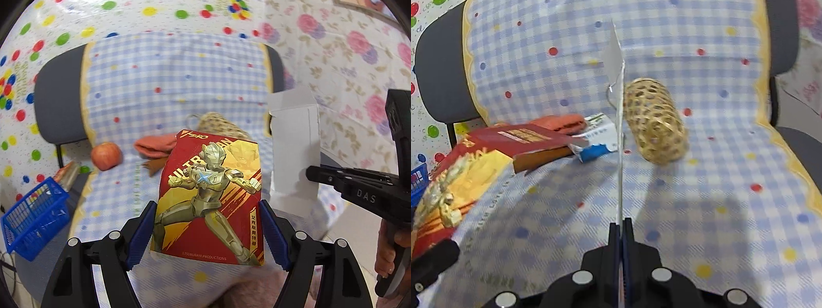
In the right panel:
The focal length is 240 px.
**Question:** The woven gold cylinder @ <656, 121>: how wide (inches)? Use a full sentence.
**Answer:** For the woven gold cylinder @ <656, 121>, the width is 2.8 inches.

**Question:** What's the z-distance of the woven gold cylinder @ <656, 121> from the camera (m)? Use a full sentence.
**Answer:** The range from the camera to the woven gold cylinder @ <656, 121> is 0.287 metres.

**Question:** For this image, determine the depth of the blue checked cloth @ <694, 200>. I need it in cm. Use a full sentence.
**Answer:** Seen from the camera, the blue checked cloth @ <694, 200> lies at a depth of 26.2 centimetres.

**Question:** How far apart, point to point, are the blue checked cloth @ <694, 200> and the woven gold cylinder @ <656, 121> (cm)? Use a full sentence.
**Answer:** The Euclidean distance from the blue checked cloth @ <694, 200> to the woven gold cylinder @ <656, 121> measures 10.5 centimetres.

